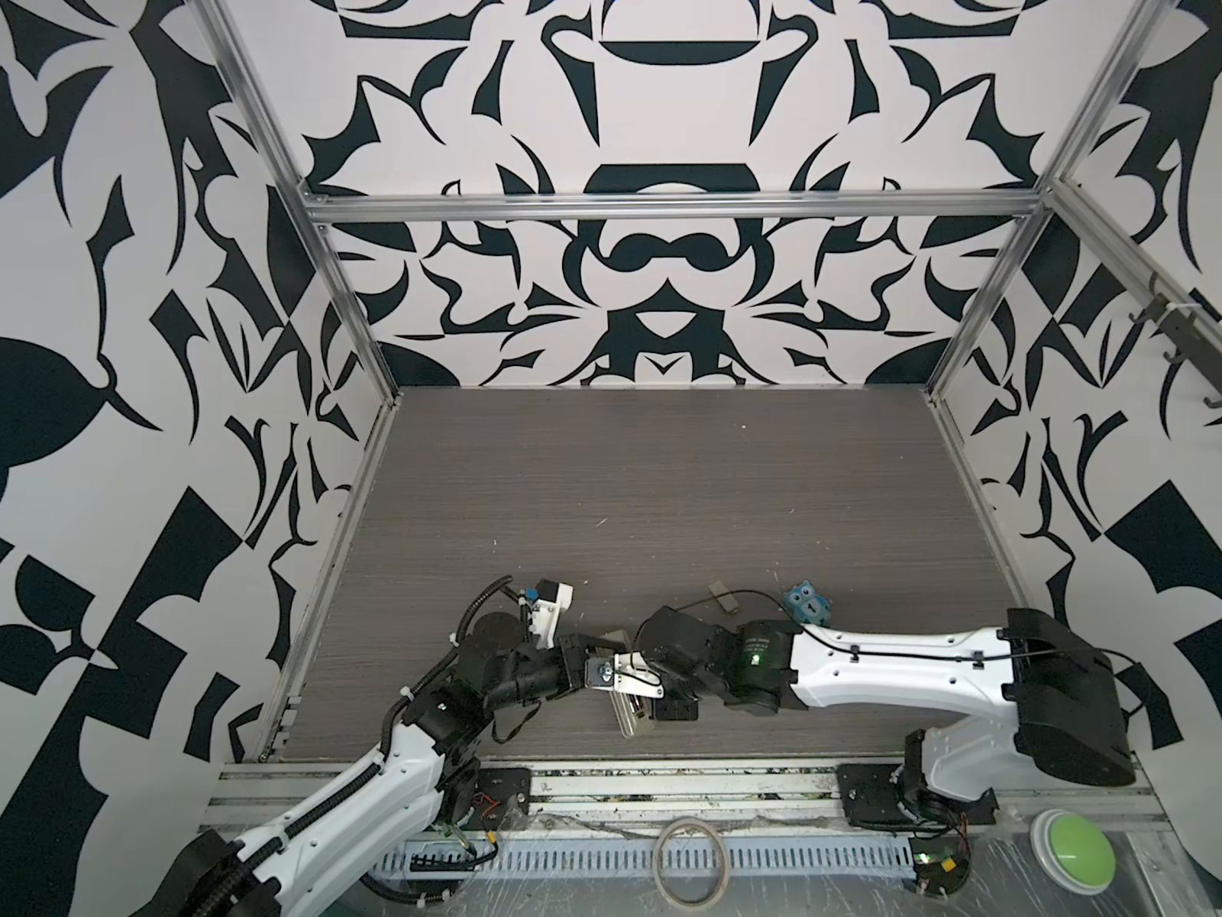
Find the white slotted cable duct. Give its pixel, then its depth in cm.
(834, 855), 72.1 cm
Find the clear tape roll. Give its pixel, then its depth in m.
(725, 865), 0.694 m
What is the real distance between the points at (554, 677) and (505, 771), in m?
0.176
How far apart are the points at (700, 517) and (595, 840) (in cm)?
50.7
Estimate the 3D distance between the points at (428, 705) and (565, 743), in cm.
24.5
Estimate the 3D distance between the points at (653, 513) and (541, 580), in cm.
31.2
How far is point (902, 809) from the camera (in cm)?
73.6
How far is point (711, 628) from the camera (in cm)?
59.7
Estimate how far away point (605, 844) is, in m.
0.724
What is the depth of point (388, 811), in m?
0.551
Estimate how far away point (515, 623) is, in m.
0.666
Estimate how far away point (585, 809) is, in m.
0.749
